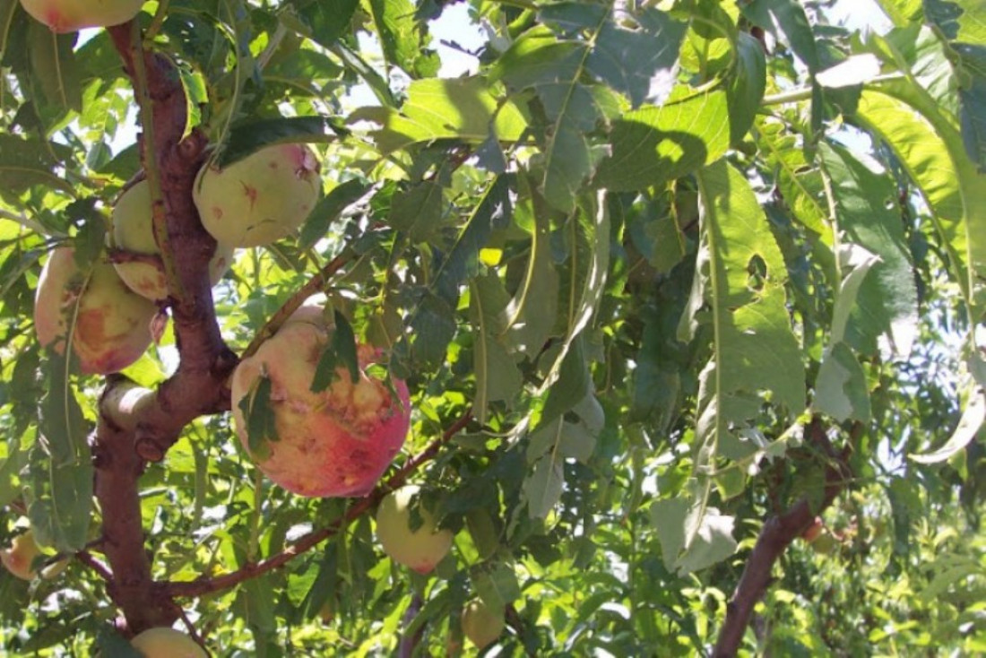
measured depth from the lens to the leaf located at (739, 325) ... 72cm
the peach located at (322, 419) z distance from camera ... 81cm
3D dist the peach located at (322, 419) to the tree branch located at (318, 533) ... 21cm
